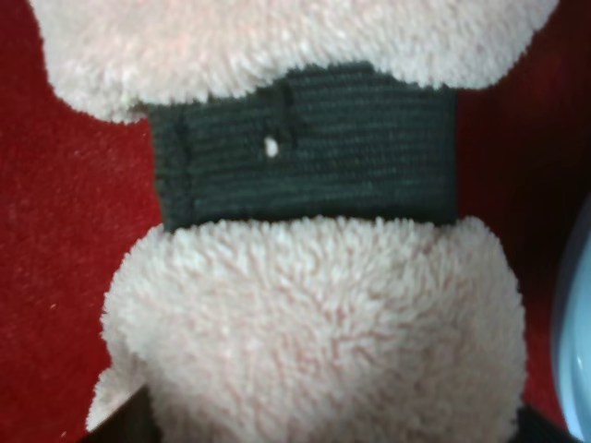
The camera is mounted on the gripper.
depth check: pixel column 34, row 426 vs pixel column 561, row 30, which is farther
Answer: Pixel column 34, row 426.
